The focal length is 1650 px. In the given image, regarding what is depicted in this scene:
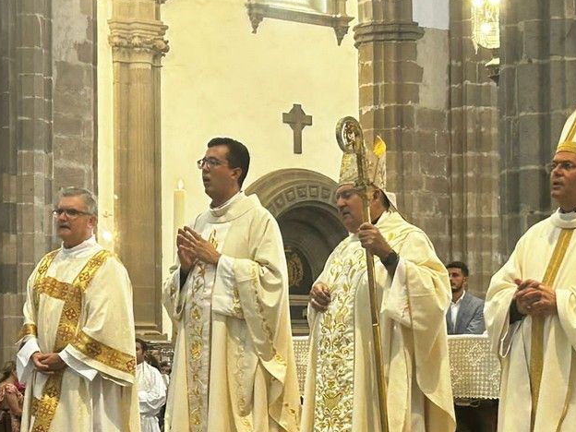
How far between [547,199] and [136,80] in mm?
11339

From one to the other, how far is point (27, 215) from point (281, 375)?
646cm

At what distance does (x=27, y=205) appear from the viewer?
42.9 ft

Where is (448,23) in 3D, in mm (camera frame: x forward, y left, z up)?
(17808, -1709, 2051)

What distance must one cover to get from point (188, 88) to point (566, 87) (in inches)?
512

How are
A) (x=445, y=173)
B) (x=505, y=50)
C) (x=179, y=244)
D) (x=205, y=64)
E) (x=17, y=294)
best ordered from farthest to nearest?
(x=205, y=64) > (x=445, y=173) > (x=17, y=294) > (x=505, y=50) > (x=179, y=244)

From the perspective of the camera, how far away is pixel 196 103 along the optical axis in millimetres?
21396

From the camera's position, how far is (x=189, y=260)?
7095mm

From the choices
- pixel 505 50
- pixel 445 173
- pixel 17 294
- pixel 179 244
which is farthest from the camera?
pixel 445 173

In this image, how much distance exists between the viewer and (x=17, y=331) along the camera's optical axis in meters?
12.9

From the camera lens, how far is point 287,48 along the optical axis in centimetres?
2252

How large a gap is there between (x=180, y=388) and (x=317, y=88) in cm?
1584

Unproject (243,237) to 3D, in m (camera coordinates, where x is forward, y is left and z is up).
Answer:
(7.13, 0.19, -0.09)

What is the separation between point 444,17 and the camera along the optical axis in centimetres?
1778

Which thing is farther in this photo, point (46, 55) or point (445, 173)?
point (445, 173)

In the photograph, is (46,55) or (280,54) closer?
(46,55)

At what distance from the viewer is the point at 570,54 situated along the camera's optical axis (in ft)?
28.9

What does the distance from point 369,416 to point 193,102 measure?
15.2 metres

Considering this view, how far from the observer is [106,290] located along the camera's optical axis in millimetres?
7528

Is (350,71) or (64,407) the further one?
(350,71)

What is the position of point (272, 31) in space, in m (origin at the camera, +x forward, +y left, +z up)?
(22.40, 0.21, 2.47)

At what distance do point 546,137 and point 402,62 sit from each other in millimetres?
8526

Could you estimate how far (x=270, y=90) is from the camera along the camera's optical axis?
72.9 feet
